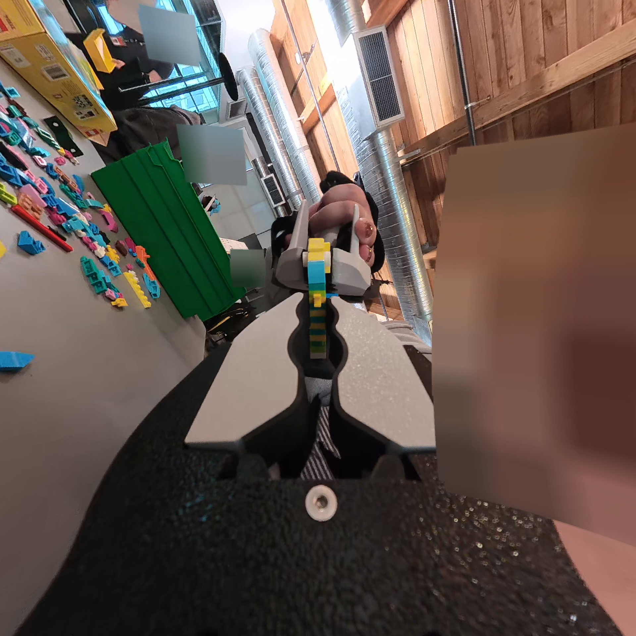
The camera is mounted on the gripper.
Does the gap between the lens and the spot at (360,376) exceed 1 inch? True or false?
True.
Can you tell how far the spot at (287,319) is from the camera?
About 0.106 meters.
